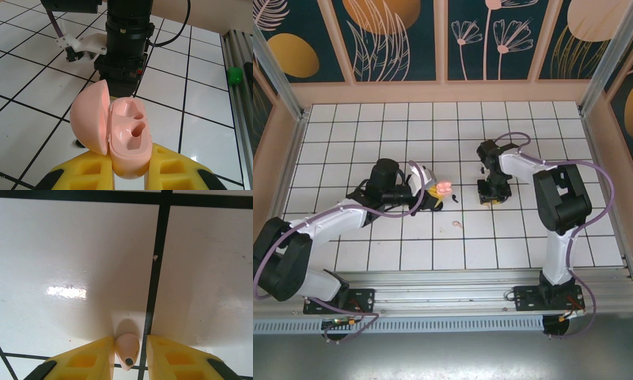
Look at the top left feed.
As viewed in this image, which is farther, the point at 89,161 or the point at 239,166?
the point at 239,166

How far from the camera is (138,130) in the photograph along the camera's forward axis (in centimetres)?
8.5

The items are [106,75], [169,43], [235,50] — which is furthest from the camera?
[235,50]

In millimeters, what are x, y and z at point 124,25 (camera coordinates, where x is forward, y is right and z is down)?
(190, -1, -86)

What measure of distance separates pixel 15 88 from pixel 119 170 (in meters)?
0.303

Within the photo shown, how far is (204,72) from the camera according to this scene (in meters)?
0.391

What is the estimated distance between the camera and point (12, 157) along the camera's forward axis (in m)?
0.216

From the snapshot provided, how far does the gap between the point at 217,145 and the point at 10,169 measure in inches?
12.48

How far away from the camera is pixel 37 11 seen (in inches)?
18.95

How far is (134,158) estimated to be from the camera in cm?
6.7

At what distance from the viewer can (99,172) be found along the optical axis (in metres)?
0.069

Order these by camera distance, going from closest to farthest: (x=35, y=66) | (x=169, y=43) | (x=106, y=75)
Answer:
(x=106, y=75), (x=35, y=66), (x=169, y=43)

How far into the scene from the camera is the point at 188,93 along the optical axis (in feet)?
1.106

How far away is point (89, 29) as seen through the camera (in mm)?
450

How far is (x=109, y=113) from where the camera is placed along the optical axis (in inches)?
3.58

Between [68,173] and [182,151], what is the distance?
0.231 metres

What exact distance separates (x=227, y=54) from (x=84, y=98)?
542 mm

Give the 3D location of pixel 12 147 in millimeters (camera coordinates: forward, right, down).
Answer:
(224, -165, 74)

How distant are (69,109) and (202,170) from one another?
0.251 m

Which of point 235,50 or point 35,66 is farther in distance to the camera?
point 235,50

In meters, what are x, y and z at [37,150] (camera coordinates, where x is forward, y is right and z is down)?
(0.226, -0.128, 0.080)

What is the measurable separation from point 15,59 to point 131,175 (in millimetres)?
377

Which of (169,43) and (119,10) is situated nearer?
(119,10)
